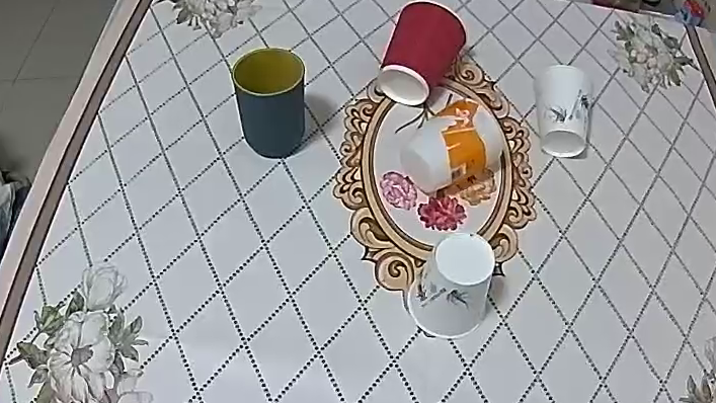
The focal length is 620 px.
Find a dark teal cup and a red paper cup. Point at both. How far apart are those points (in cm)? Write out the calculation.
Dark teal cup: at (270, 101), depth ≈ 58.6 cm
Red paper cup: at (419, 49), depth ≈ 66.1 cm
Gap in the image plane ≈ 18.4 cm
Depth gap = 66.1 − 58.6 = 7.5 cm
Total distance = √(gap in the image plane² + depth gap²) = √(18.4² + 7.5²) = 19.9 cm
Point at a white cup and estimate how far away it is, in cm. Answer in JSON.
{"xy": [564, 109], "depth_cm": 63.1}
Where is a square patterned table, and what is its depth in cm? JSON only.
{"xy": [210, 363], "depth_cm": 56.0}
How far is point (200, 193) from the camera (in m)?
0.651
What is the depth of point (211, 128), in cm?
69.4
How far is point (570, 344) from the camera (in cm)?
56.1
